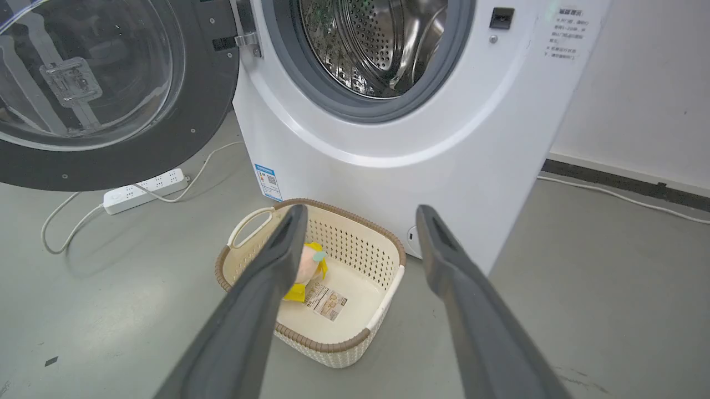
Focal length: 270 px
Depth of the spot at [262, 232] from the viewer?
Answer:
Around 21.8 inches.
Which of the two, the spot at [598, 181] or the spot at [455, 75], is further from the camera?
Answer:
The spot at [598, 181], it's more distant.
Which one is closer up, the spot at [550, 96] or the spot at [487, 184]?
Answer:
Pretty sure it's the spot at [550, 96].
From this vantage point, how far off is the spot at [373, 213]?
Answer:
Somewhere near 23.0 inches.
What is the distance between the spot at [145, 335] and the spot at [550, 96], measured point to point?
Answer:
30.8 inches
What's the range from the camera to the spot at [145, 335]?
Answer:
20.6 inches from the camera.
